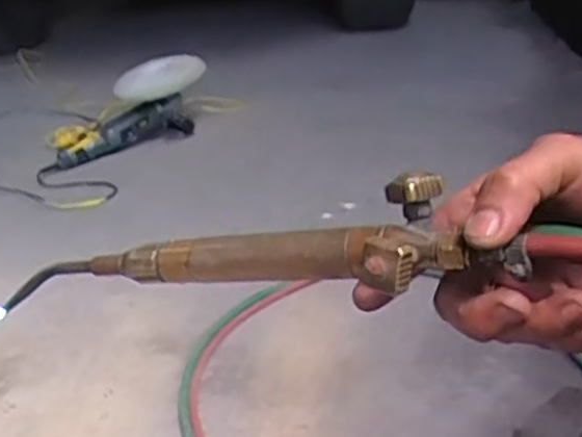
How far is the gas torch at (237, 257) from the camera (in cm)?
41.9
